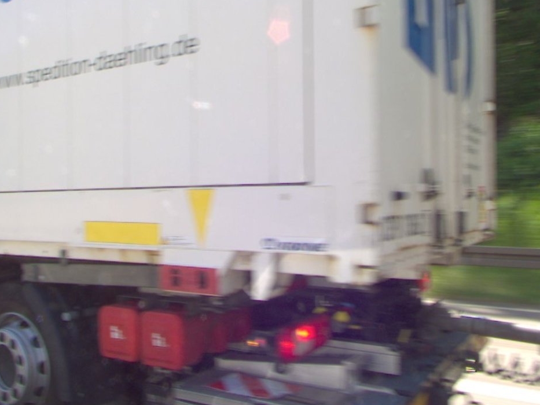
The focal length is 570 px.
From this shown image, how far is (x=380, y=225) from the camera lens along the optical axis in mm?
2081

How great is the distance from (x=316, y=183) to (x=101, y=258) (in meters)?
1.28

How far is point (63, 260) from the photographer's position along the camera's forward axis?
118 inches

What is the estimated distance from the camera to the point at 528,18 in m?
2.75

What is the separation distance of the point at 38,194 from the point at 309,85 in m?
1.64

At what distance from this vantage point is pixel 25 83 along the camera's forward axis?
9.98 ft

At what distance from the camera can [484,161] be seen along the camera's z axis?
6.26 feet

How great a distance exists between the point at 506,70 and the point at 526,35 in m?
0.45

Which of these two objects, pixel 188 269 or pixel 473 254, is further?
pixel 188 269

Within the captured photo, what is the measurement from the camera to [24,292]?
3376mm

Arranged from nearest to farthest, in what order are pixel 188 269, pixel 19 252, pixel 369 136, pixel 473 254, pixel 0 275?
pixel 473 254, pixel 369 136, pixel 188 269, pixel 19 252, pixel 0 275

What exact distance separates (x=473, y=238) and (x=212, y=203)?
3.53 ft

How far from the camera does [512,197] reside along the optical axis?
2153 mm

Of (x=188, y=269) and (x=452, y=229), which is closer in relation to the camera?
(x=452, y=229)

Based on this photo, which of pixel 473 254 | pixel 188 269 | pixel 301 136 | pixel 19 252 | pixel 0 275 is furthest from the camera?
pixel 0 275

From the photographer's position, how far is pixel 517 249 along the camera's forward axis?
2649 millimetres

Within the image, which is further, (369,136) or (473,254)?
(369,136)

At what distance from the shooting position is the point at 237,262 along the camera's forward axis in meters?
2.43

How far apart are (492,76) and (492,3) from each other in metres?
0.23

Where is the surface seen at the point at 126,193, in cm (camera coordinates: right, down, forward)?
(-68, -4, 268)

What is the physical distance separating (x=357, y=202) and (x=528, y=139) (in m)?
1.12

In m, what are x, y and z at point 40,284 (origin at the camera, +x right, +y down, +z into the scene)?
(-1.48, 0.51, 3.62)

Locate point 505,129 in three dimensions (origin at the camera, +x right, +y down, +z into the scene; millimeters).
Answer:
(834, -248, 2036)
